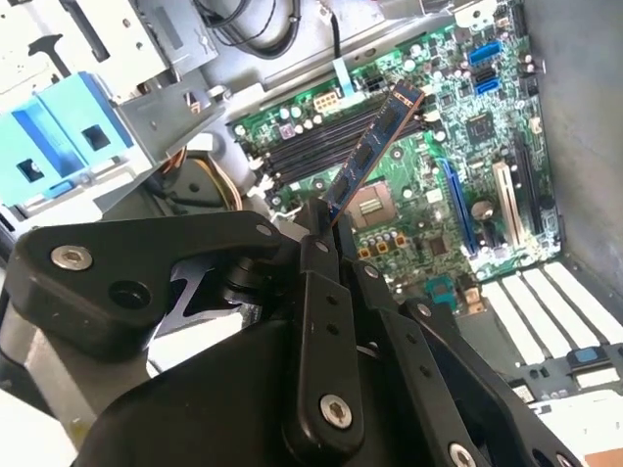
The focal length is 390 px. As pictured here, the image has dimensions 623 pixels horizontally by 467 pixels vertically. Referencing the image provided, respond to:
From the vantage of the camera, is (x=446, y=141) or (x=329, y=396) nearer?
(x=329, y=396)

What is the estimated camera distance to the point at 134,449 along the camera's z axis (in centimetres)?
5.1

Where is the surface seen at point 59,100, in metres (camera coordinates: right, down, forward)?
(-0.118, -0.063, 0.179)

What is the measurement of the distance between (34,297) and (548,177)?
0.389 meters

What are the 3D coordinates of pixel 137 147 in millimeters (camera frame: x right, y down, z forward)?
(-90, -45, 200)

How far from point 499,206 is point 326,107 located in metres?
0.186

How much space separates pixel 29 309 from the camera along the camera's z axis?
0.212 feet

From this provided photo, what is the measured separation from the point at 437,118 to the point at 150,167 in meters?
0.220

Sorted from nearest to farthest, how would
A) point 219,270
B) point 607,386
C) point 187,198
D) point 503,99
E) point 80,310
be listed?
point 80,310 → point 219,270 → point 607,386 → point 503,99 → point 187,198

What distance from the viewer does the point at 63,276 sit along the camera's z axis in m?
0.065

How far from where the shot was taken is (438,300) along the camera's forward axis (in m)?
0.383

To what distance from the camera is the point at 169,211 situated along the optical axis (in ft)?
1.277

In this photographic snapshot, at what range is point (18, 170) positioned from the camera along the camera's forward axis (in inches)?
7.78

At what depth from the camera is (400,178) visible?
1.159 ft

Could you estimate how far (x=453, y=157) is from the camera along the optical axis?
34.1cm

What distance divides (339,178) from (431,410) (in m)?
0.098

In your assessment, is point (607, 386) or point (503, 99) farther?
point (503, 99)

